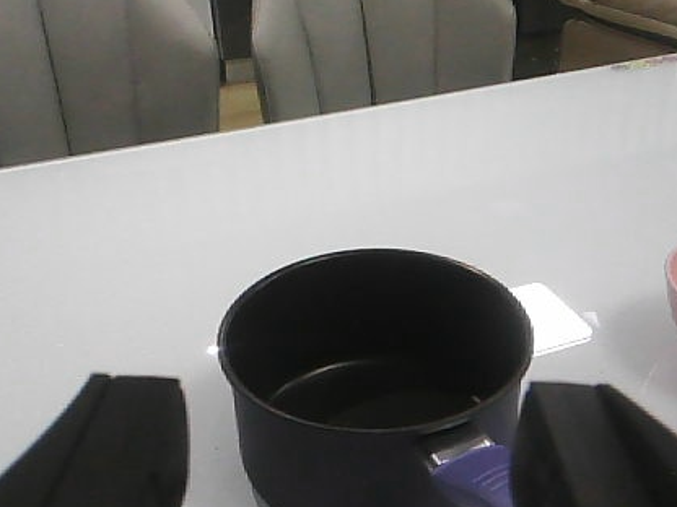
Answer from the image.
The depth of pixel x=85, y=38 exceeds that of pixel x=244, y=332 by 732mm.
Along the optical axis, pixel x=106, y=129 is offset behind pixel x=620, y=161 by 429mm.
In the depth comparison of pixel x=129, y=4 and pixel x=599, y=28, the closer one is pixel x=129, y=4.
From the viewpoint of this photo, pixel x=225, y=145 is 891mm away.
